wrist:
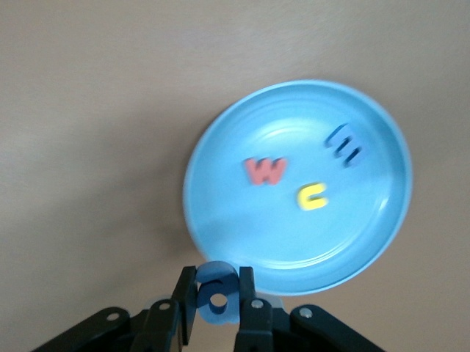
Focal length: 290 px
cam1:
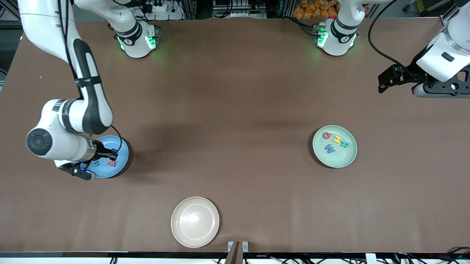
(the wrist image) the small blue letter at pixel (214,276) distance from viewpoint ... 14.5 cm
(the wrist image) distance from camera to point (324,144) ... 25.4 cm
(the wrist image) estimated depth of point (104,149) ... 24.8 cm
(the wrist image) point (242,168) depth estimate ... 25.5 cm
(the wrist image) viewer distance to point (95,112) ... 24.0 cm
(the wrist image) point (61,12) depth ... 21.9 cm
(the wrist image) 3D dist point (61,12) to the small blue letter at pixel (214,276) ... 22.9 cm
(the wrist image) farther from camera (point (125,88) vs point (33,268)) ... point (33,268)
